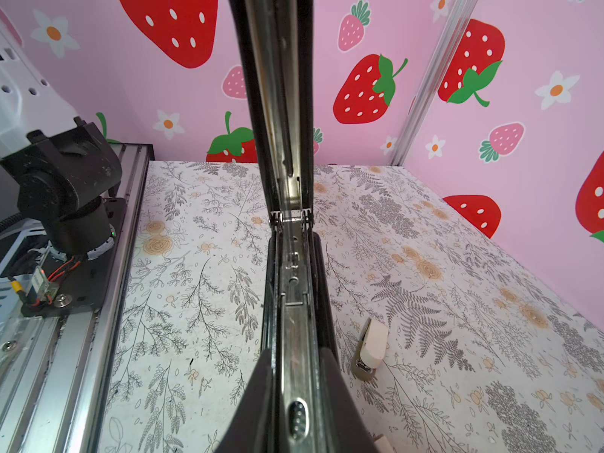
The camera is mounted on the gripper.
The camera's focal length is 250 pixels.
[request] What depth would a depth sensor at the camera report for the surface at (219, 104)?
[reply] By my estimate, the surface at (219, 104) is 0.581m from the camera.
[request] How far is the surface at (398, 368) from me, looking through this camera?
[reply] In camera coordinates, the surface at (398, 368) has a depth of 0.314m.
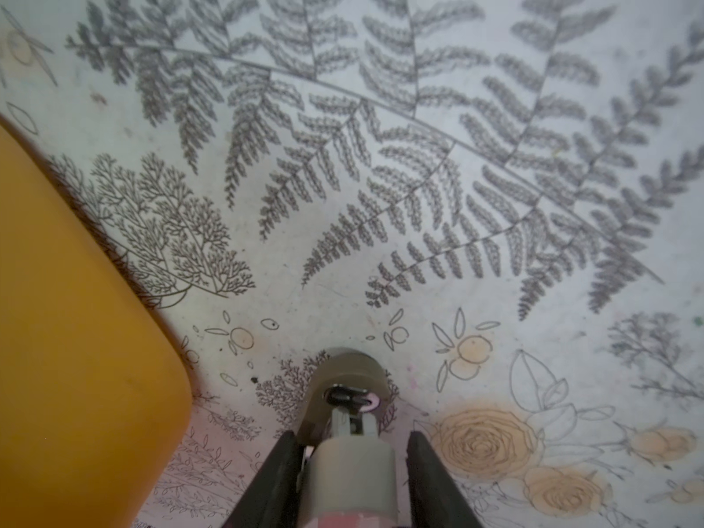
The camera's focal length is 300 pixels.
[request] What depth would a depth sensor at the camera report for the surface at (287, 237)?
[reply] By my estimate, the surface at (287, 237) is 0.090m from the camera.
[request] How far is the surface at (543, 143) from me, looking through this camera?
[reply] In camera coordinates, the surface at (543, 143) has a depth of 0.070m.
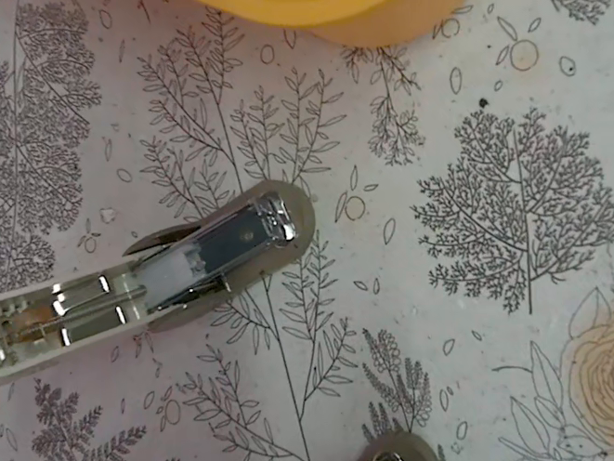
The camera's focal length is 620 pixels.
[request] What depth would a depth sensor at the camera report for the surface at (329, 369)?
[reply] By my estimate, the surface at (329, 369) is 0.217m from the camera.
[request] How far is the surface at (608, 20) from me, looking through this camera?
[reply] In camera coordinates, the surface at (608, 20) has a depth of 0.179m.
